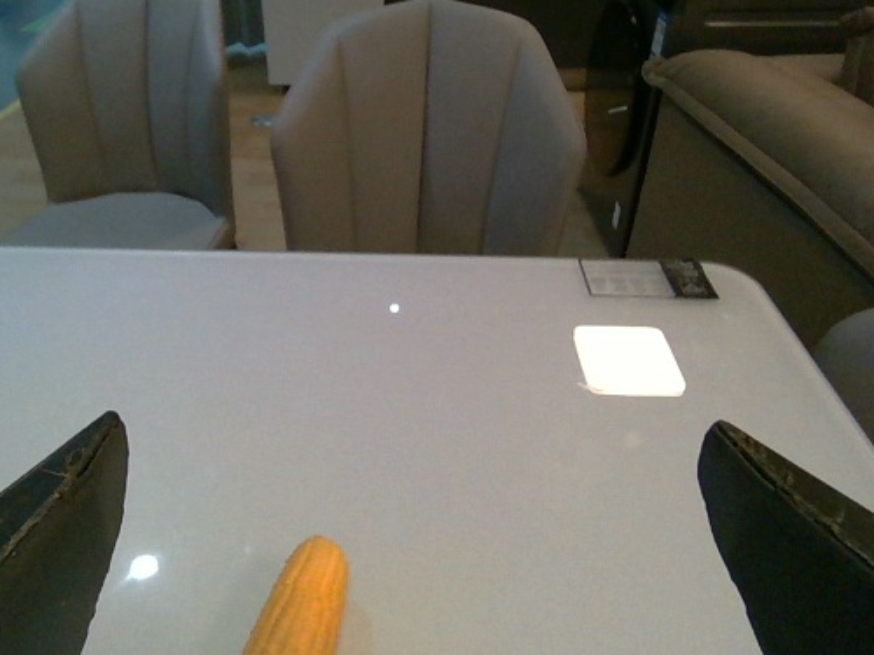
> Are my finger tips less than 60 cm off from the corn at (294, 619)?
yes
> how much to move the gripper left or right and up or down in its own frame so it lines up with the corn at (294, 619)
left 4.1 cm, down 27.3 cm
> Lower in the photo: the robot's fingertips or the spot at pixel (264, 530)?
the spot at pixel (264, 530)
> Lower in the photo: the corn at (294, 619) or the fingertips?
the corn at (294, 619)
